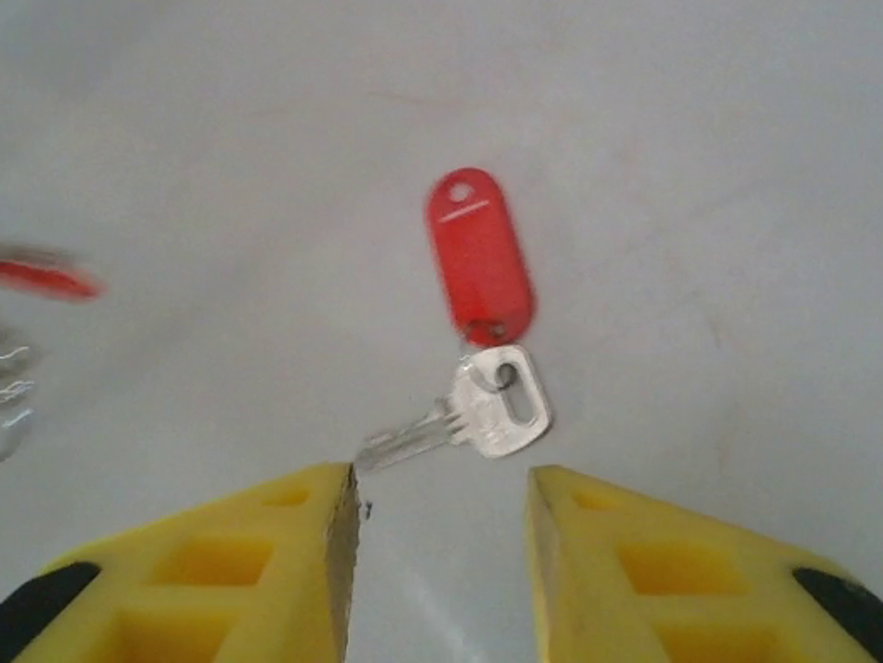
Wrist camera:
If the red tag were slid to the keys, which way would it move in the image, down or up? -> Down.
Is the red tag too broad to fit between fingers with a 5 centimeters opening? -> No.
